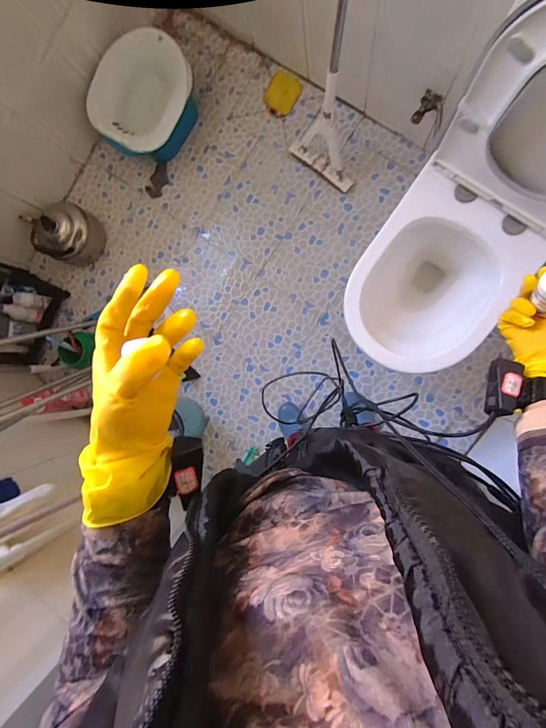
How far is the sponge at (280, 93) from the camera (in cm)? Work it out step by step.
Opposite edges: (293, 74), (271, 113)
Physical size ≈ 16.4 cm
Size in pixels = √((293 − 271)² + (113 − 74)²) = 45 px
Focal length ≈ 340 px
Depth = focal length × physical size / size in pixels = 340 × 16.4 / 45 = 123.9 cm
